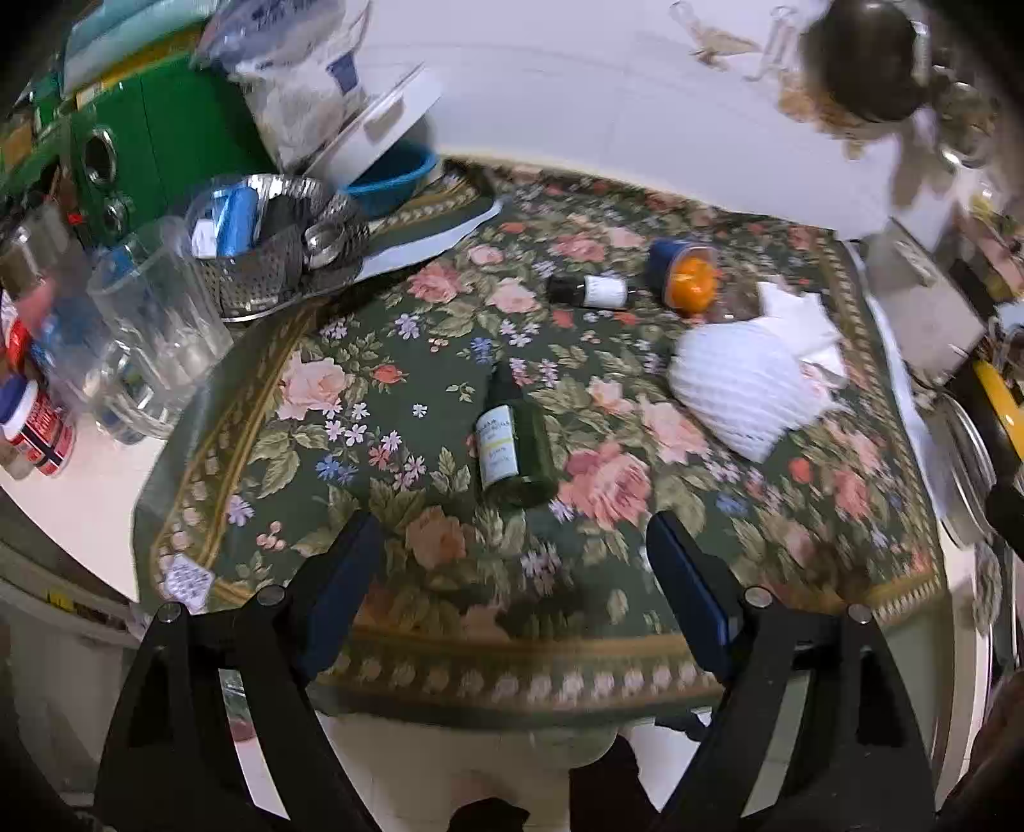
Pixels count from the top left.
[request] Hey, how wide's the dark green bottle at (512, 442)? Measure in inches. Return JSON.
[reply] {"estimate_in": 1.6}
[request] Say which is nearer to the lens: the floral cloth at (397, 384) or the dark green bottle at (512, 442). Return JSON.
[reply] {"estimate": "dark green bottle"}
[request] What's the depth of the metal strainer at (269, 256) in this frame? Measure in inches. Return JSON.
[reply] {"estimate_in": 8.7}
